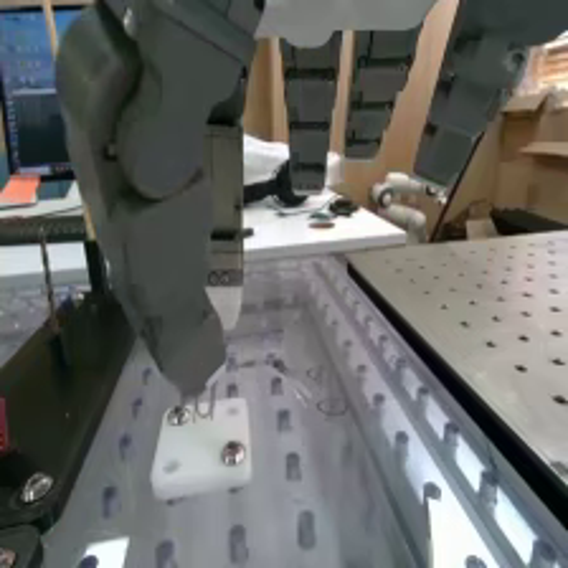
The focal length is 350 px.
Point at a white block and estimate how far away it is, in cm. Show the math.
Position in the image: (191, 475)
Edges: (157, 445), (250, 436)
Span in pixels = √((250 − 157)² + (445 − 436)²) = 93 px
Real span ≈ 3.9 cm
Depth = focal length × real span / span in pixels = 350 × 3.9 / 93 = 14.7 cm
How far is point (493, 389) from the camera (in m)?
0.18
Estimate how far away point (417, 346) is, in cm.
23.3
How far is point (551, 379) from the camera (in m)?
0.19
